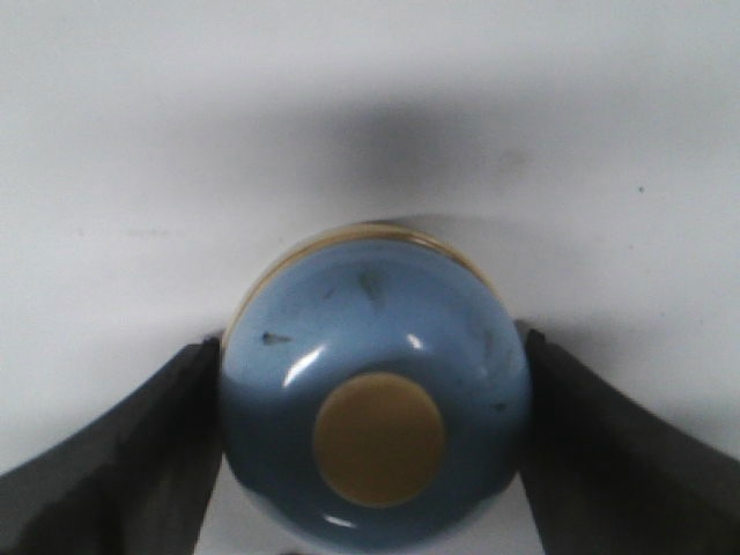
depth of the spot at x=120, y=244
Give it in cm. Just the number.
12.5
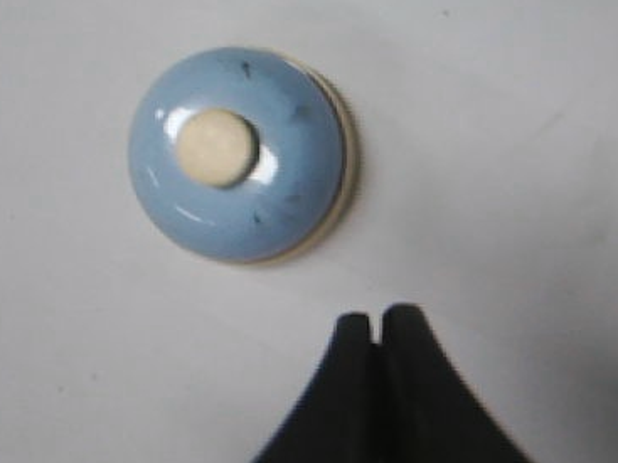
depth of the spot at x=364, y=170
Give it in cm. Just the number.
24.7
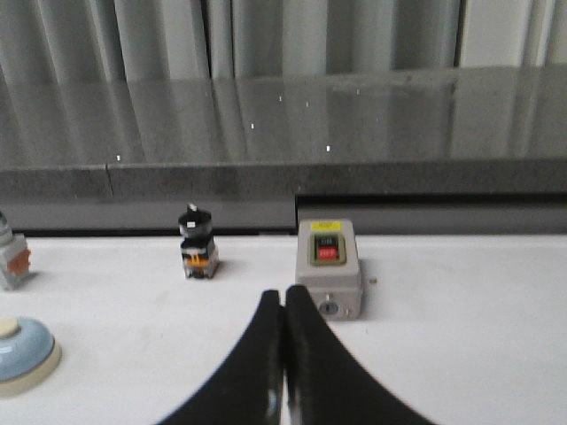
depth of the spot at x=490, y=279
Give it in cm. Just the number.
43.7
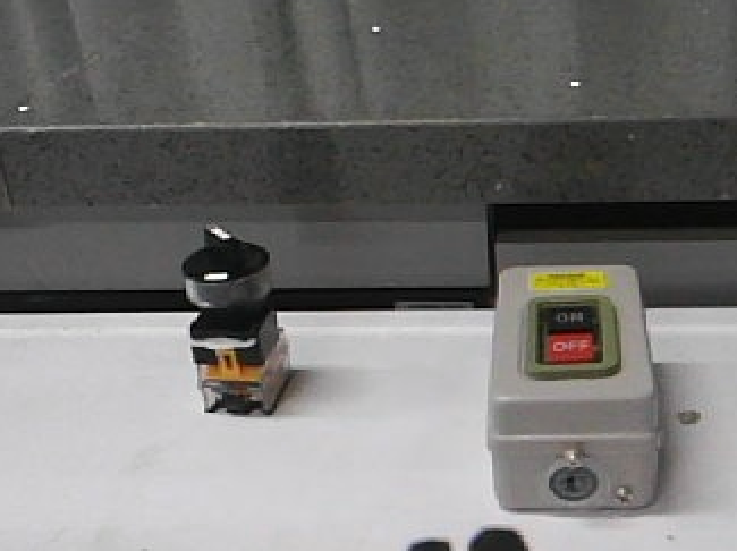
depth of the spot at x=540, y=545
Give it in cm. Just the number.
37.4
